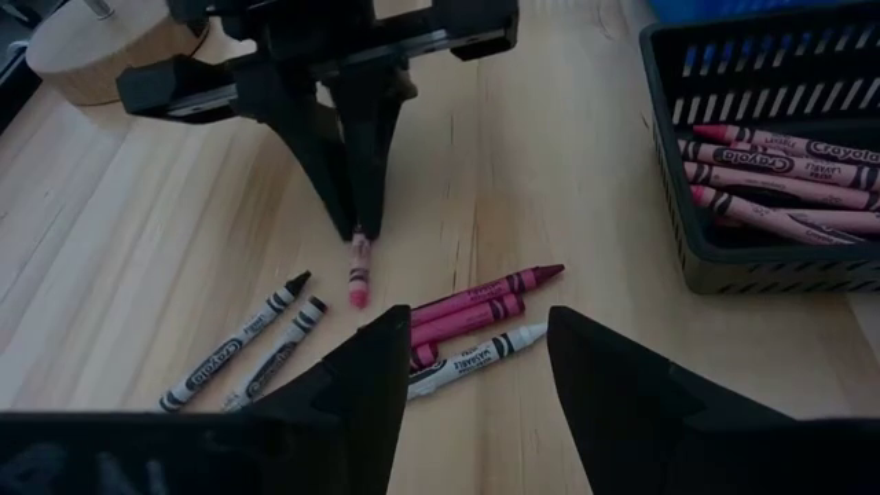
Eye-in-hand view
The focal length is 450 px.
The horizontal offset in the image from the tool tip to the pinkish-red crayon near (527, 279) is 2.5 centimetres to the right.
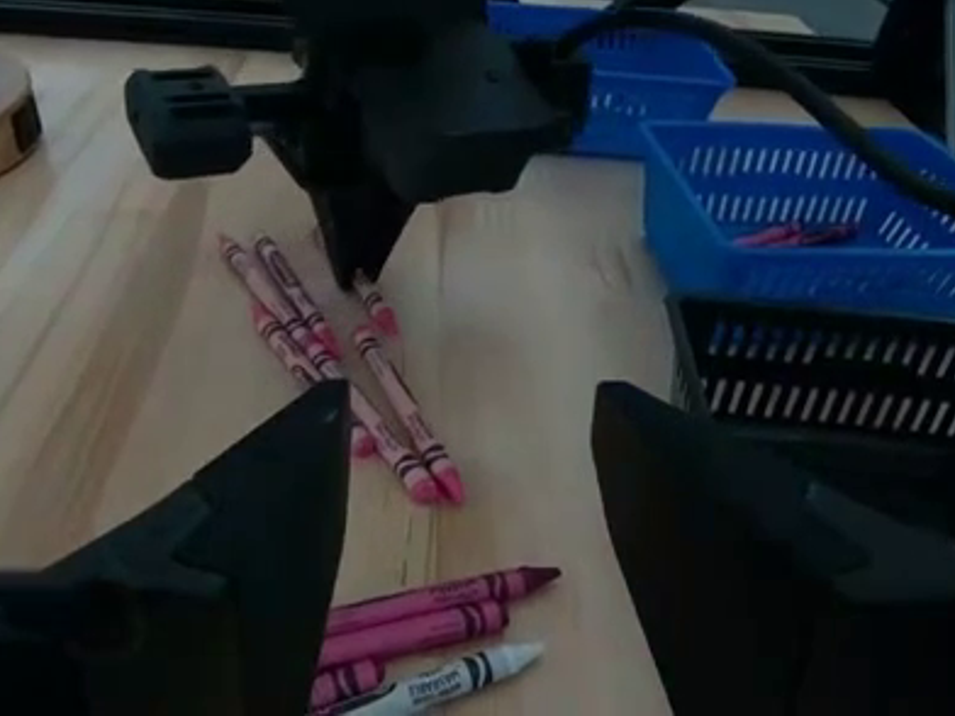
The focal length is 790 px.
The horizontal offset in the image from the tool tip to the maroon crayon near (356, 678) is 2.4 centimetres to the left.
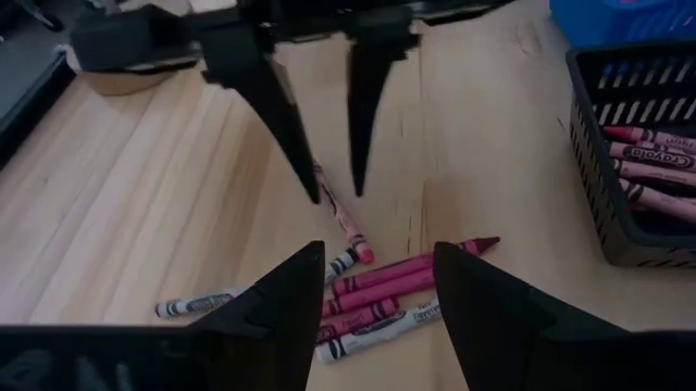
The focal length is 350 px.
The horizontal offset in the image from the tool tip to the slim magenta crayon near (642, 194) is 13.1 centimetres to the right.
